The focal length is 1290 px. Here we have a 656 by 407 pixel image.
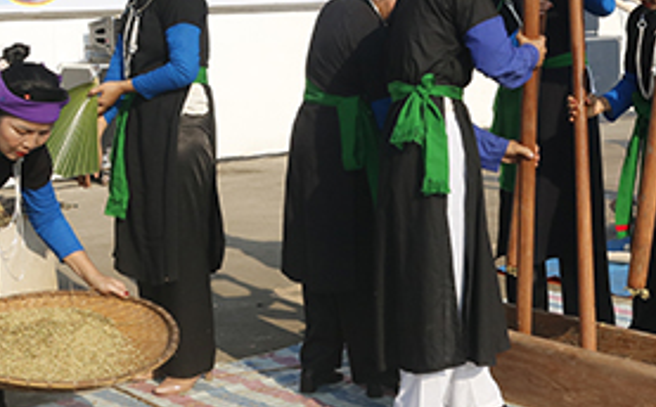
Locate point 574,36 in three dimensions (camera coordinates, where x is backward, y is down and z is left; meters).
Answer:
(-4.52, -0.59, -0.88)

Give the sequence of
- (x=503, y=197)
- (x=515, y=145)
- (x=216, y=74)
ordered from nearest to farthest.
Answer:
(x=515, y=145) → (x=503, y=197) → (x=216, y=74)

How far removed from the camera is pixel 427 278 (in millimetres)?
4199

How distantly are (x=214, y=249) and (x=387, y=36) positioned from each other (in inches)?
47.3

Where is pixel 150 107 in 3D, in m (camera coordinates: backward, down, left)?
(-4.94, -0.36, 0.67)

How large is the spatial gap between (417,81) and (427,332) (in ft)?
2.67

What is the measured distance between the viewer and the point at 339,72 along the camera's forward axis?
4861 millimetres

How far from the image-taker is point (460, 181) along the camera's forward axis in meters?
4.23

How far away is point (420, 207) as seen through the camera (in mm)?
4196

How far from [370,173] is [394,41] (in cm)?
73

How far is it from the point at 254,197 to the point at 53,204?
5.51 m

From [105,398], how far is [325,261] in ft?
3.19

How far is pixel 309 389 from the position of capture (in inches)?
194

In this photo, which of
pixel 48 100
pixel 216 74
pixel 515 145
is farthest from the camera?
pixel 216 74

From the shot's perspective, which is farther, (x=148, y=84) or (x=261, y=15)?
(x=261, y=15)

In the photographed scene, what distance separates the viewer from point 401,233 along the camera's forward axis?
425 centimetres

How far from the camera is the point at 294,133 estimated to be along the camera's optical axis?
501 cm

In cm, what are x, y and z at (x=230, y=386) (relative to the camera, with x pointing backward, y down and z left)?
(-507, 70, 37)

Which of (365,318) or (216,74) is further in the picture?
(216,74)

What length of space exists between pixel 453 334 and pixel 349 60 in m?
1.19

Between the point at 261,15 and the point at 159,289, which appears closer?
the point at 159,289

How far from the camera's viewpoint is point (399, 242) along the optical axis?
4273mm

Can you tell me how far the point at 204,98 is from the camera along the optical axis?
16.4 ft
